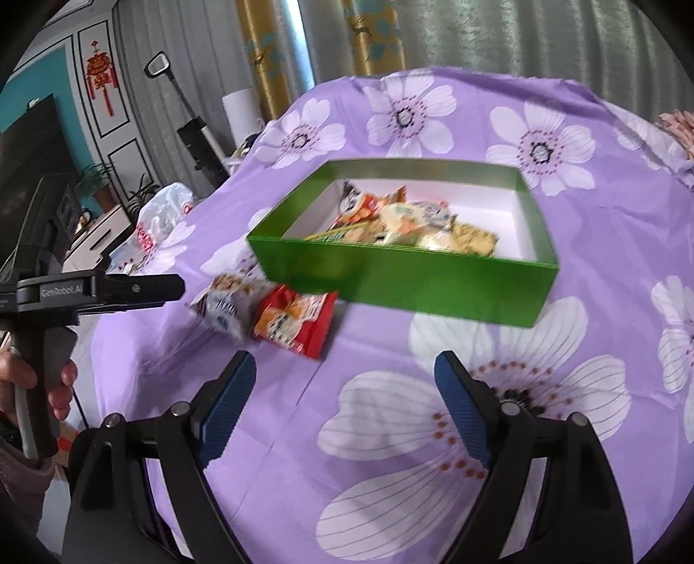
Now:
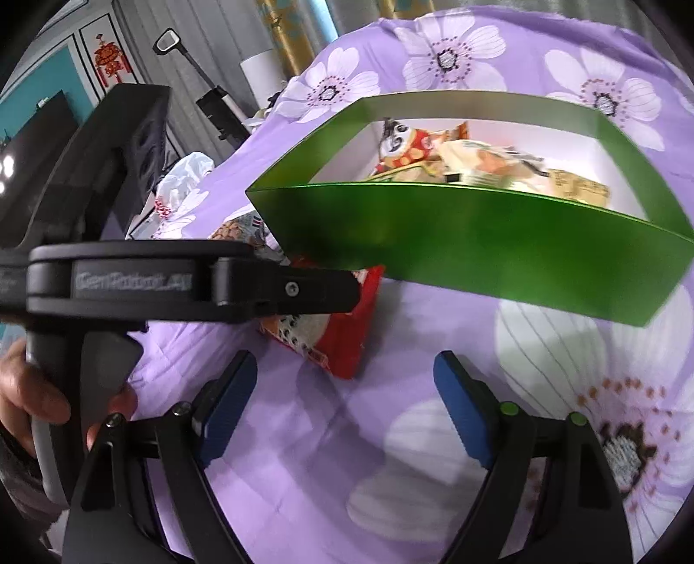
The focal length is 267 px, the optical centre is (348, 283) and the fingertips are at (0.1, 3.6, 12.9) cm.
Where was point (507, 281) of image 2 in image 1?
[418, 302]
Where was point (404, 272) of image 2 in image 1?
[351, 296]
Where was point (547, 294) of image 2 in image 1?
[450, 309]
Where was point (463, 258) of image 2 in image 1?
[389, 287]
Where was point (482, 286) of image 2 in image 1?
[403, 306]
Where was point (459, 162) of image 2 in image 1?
[390, 223]
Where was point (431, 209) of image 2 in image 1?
[366, 258]
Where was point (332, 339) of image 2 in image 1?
[304, 335]
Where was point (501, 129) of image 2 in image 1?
[436, 188]
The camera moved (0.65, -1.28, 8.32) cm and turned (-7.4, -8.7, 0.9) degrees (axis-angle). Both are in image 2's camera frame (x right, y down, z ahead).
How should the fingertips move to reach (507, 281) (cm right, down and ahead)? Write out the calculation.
Same point in image 1: (418, 302)
Lens distortion: too large to triangulate
Depth by eye ≈ 12.1 cm
Right of the camera ≈ 8.3 cm
Down from the camera ≈ -0.1 cm
Offset = (right, down, depth) - fingertips = (8.3, -0.1, 12.1) - (0.1, 3.6, 12.9) = (8.2, -3.7, -0.8) cm
Between the fingers? no
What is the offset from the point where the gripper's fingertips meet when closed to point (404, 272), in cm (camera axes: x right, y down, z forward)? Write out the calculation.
Same point in image 1: (351, 296)
Lens distortion: small
Corrected for the turn = (351, 296) rotated by (7.4, 8.7, -0.9) degrees = (392, 261)
Shift in x = 392 - 404 = -12 px
Pixels from centre = 392 - 348 = 44 px
Depth = (focal length · move right - pixels from centre · move ahead) / shift = (267 · 0.65 - 44 · 8.32) / (-12) = (173.55 - 366.08) / (-12) = -192.53 / (-12) = 16.0 cm
Right of the camera = (x - centre x) · depth / focal length = (404 - 348) · 16.0 / 267 = 3.4 cm
Down from the camera = (y - centre y) · depth / focal length = (272 - 283) · 16.0 / 267 = -0.7 cm
Offset = (right, down, depth) - fingertips = (3.4, -0.7, 16.0) - (0.1, 3.6, 12.9) = (3.3, -4.3, 3.1) cm
Between the fingers? no
